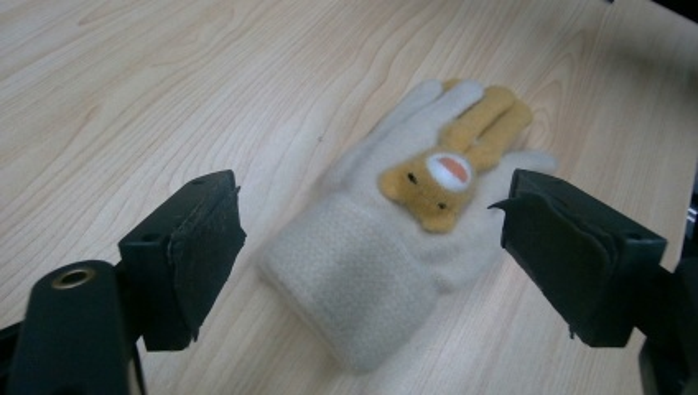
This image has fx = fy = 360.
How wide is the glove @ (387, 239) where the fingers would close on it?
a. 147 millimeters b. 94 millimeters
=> b
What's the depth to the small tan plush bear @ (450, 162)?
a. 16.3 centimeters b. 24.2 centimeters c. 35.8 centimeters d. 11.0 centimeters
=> a
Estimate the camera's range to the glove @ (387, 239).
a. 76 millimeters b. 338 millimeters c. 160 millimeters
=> c
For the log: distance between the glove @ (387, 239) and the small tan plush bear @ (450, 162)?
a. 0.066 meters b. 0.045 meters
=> b
